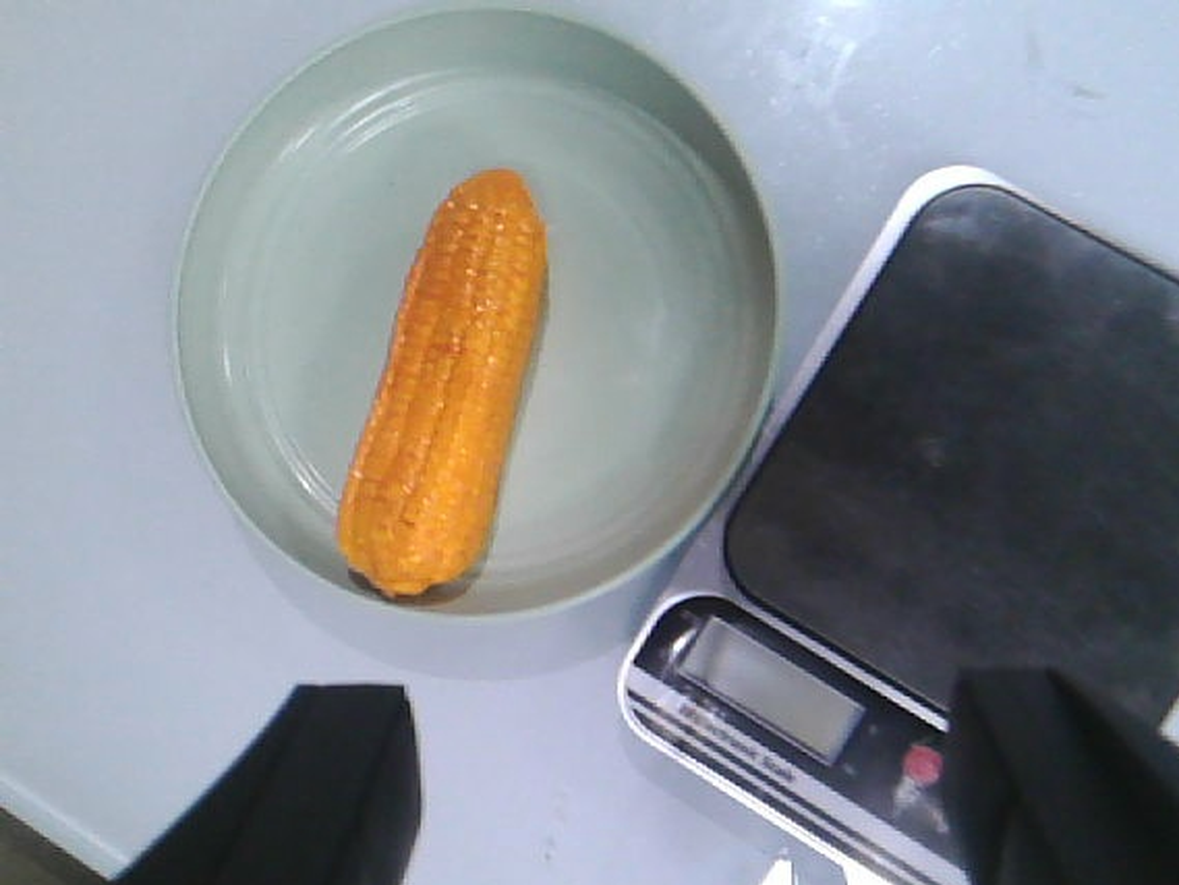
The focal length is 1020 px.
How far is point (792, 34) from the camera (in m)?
0.346
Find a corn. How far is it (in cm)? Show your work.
Position in the image: (429, 457)
Edges: (398, 593), (493, 171)
Apparent span = √((493 − 398)² + (593 − 171)²) = 433 px
Physical span ≈ 13.5 cm
Distance = focal length × physical span ÷ apparent span = 1020 × 13.5 ÷ 433 = 31.8 cm
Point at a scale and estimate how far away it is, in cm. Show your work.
Position in the image: (1032, 454)
Edges: (801, 840), (1153, 267)
Apparent span = √((1153 − 801)² + (840 − 267)²) = 672 px
Physical span ≈ 19.8 cm
Distance = focal length × physical span ÷ apparent span = 1020 × 19.8 ÷ 672 = 30.1 cm
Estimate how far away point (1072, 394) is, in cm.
29.6
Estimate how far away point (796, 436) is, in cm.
30.3
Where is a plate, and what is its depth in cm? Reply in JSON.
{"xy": [651, 374], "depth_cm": 34.0}
